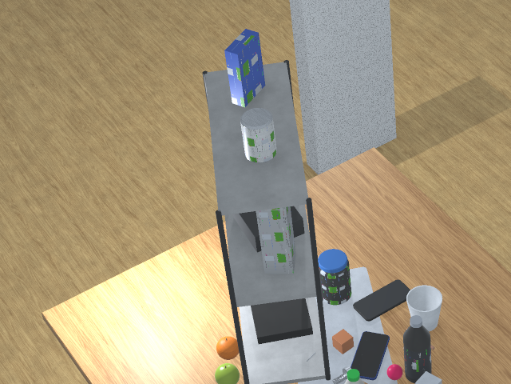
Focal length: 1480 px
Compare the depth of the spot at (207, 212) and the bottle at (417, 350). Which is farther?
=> The spot at (207, 212).
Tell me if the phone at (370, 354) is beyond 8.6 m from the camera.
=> No.
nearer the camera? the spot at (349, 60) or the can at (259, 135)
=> The can at (259, 135).
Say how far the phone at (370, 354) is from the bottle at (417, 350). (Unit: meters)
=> 0.19 m.
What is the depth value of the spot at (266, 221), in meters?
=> 3.45 m.
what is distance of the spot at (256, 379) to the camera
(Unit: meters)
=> 3.73 m.
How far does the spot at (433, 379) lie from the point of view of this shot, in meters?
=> 3.63 m.
